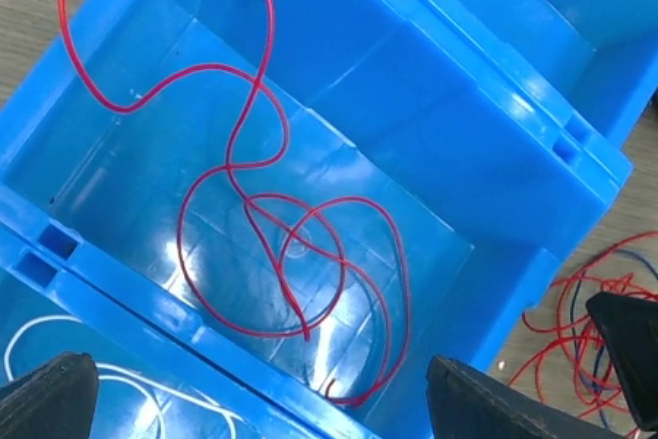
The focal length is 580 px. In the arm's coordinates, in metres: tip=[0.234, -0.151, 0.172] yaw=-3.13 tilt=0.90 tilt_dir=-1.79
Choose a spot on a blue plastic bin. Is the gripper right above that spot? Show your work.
Blue plastic bin: at (494, 182)
Where the gripper would land: (224, 352)
Gap right in the image ≈ 0.136 m
Gap up in the image ≈ 0.070 m
Image right, in the arm's axes = (cos(yaw), sin(yaw)) = (cos(-3.13), sin(-3.13)) = (-1.000, -0.012)
Image up, in the arm's axes = (-sin(yaw), cos(yaw)) = (0.012, -1.000)
Move = gap right * image right + gap up * image up = 0.136 * (-1.000, -0.012) + 0.070 * (0.012, -1.000) = (-0.135, -0.072) m
Target = tip + move = (0.234, -0.151) + (-0.135, -0.072) = (0.099, -0.223) m
Length of the move = sqrt((-0.135)^2 + (-0.072)^2) = 0.153 m
Lined up (within 0.02 m)? 0.153 >= 0.02, so no
